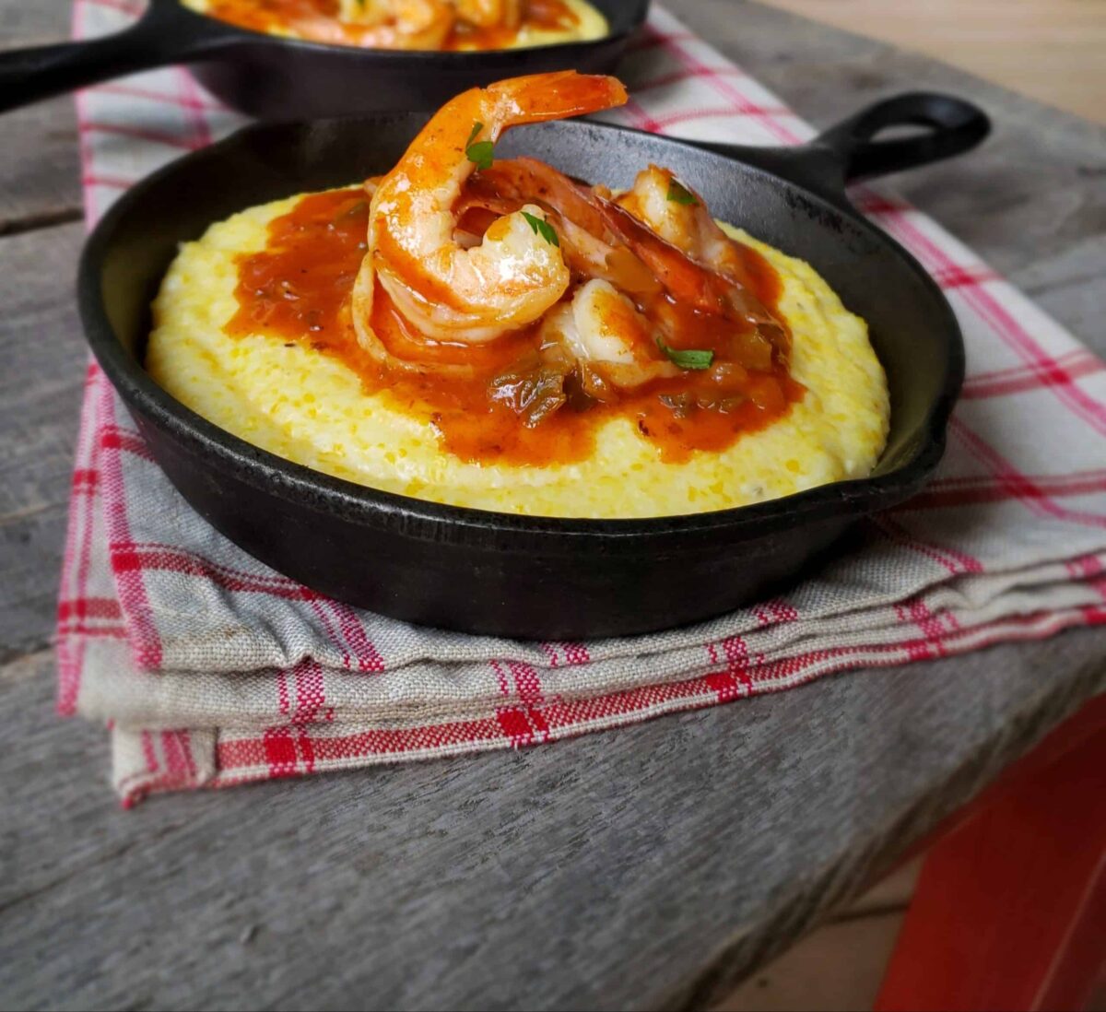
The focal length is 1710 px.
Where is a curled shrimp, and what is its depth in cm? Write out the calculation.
Pixel: (430, 219)
Edge pixels: (369, 347), (543, 76)
Apparent size = √((543 - 369)² + (347 - 76)²) = 322 px
Physical size ≈ 6.3 cm
Depth = focal length × physical size / apparent size = 1710 × 6.3 / 322 = 33.5 cm
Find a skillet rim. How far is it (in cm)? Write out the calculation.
Pixel: (476, 518)
Edge pixels: (98, 358), (940, 452)
Apparent size = √((940 - 98)² + (452 - 358)²) = 847 px
Physical size ≈ 15.2 cm
Depth = focal length × physical size / apparent size = 1710 × 15.2 / 847 = 30.7 cm
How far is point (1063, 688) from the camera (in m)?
0.352
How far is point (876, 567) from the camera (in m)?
0.356
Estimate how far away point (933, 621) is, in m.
0.351
